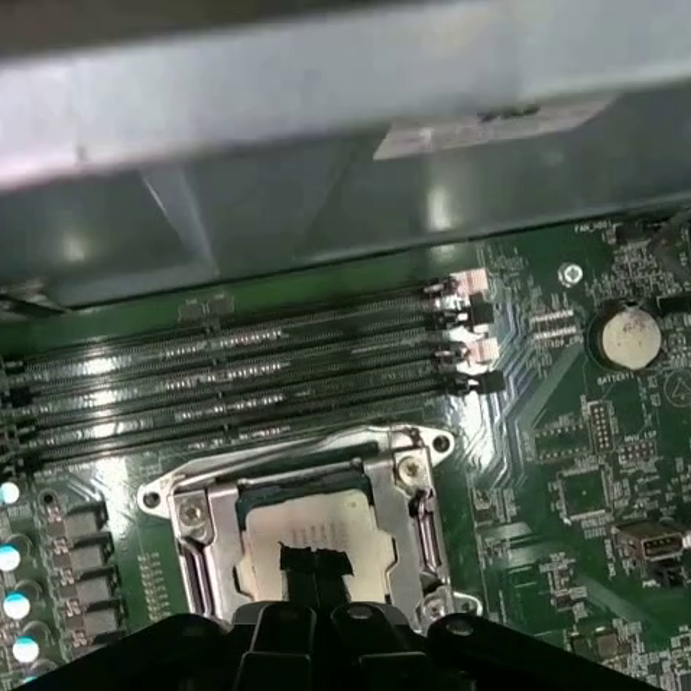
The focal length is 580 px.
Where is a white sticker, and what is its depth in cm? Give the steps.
Pixel: (529, 122)
Endpoints: (380, 144), (601, 110)
Size in the image = sqrt((601 - 380)^2 + (144 - 110)^2) = 224 px
Real size: about 3.0 cm
Depth = focal length * real size / size in the image = 580 * 3.0 / 224 = 7.8 cm
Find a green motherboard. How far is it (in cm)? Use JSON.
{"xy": [587, 495], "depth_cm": 19.2}
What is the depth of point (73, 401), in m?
0.180
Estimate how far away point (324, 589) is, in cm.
13.4
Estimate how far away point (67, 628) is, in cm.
18.3
